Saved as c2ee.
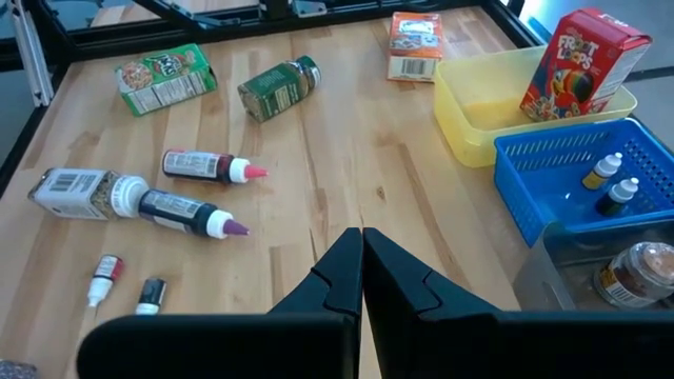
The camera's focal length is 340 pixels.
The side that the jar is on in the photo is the left.
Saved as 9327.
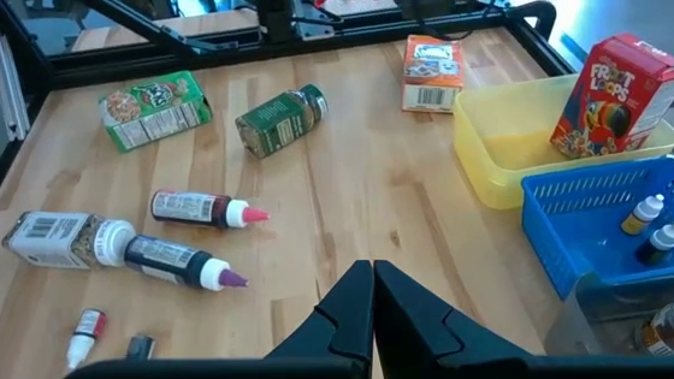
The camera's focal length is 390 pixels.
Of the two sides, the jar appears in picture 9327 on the left.
